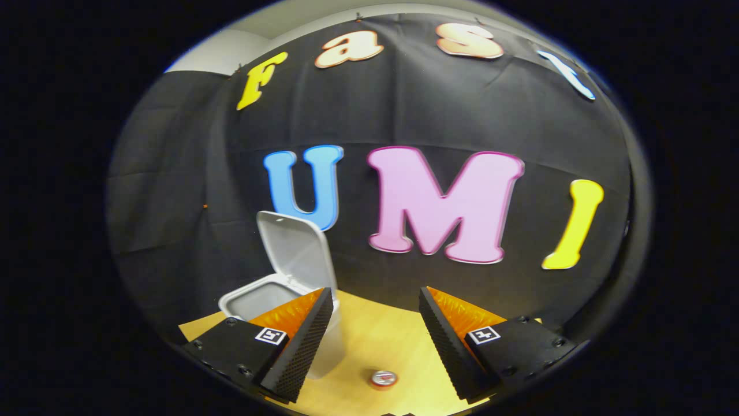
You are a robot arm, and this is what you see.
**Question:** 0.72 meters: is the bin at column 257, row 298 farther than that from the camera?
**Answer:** No.

